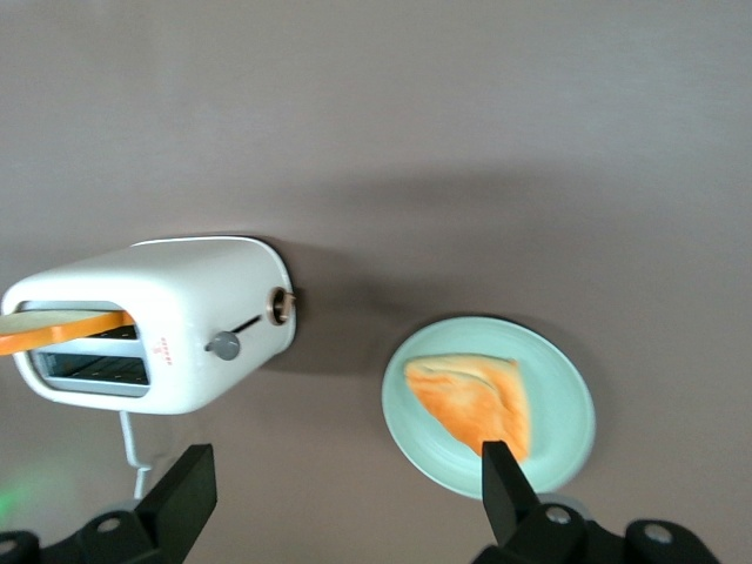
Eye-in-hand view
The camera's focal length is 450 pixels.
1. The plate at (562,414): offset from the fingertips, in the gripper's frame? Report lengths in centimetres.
18.0 centimeters right, 10.6 centimeters down, 26.2 centimeters forward
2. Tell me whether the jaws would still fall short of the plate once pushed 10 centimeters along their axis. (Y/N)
Y
